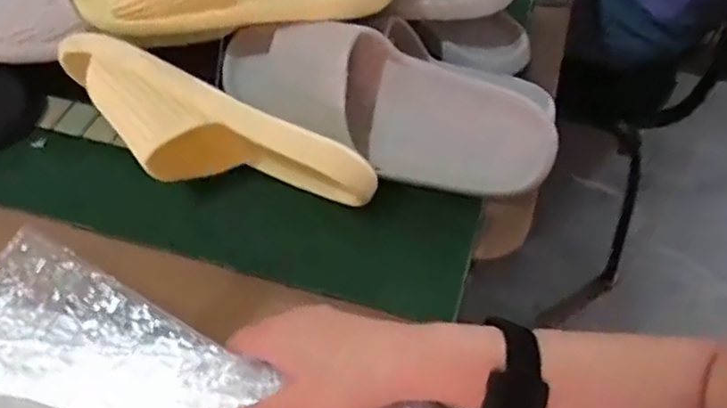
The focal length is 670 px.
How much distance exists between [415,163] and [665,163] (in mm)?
1176

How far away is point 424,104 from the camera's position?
55.3cm

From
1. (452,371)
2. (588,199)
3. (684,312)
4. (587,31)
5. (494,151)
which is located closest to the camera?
(452,371)

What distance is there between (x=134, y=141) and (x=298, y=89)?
0.13 meters

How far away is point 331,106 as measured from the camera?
0.52 metres

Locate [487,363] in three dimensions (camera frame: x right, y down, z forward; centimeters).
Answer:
(7.3, 9.3, 40.4)

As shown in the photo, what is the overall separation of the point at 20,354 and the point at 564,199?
1.36 meters

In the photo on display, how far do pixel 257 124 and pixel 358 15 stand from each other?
0.438ft

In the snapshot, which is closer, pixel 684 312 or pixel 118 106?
pixel 118 106

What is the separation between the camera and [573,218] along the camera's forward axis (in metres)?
1.61

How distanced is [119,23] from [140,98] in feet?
0.32

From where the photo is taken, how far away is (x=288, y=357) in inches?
16.26

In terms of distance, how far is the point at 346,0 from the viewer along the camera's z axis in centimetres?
54.4

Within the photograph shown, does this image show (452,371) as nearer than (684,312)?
Yes

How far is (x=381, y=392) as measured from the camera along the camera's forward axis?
401 mm

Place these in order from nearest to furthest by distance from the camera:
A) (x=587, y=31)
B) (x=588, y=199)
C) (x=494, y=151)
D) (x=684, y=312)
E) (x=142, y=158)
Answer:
(x=142, y=158) < (x=494, y=151) < (x=587, y=31) < (x=684, y=312) < (x=588, y=199)

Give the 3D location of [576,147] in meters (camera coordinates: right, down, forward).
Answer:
(0.470, -0.126, 1.493)

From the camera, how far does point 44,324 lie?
469mm

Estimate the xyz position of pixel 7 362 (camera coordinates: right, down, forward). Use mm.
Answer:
(-228, 101, 434)

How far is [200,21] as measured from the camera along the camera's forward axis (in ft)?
1.78

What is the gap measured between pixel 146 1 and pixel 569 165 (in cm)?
120.5

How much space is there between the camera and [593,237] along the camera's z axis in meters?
1.63
